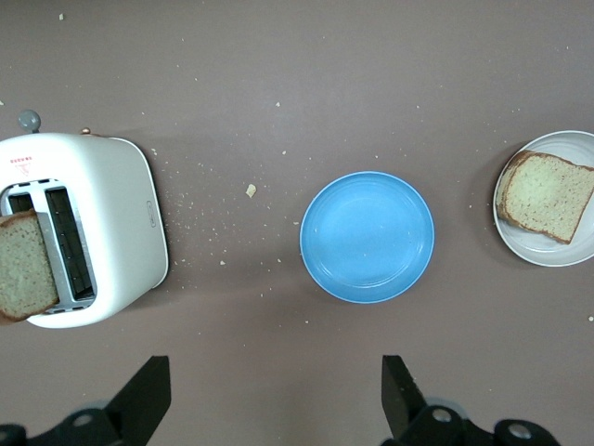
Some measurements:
Measured from the fingertips, the plate at pixel (368, 232) is four hundred three millimetres away.
The distance between the lens and the toaster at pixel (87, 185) is three hundred eighty-eight millimetres.
The side offset from the fingertips to the toaster works out to two hundred twenty millimetres left.
